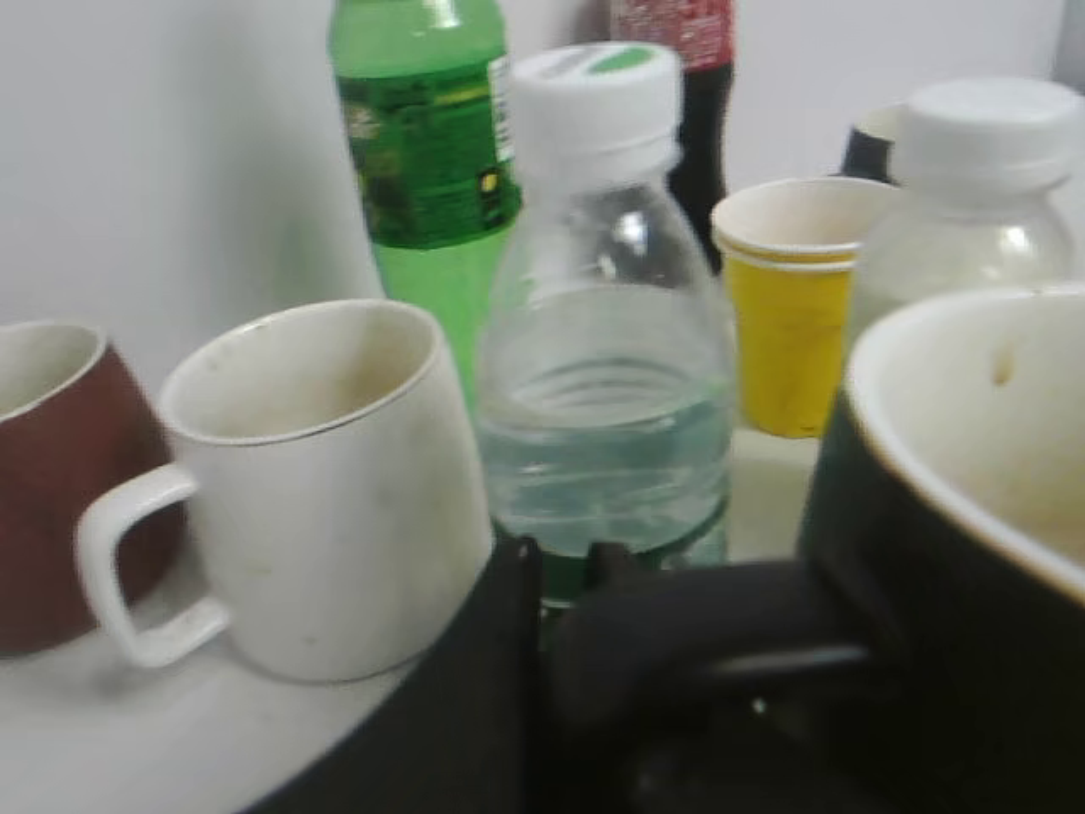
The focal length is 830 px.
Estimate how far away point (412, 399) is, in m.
0.22
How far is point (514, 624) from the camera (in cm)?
9.1
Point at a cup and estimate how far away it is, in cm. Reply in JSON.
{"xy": [326, 473], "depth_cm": 21.4}
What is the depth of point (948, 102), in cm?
19.5
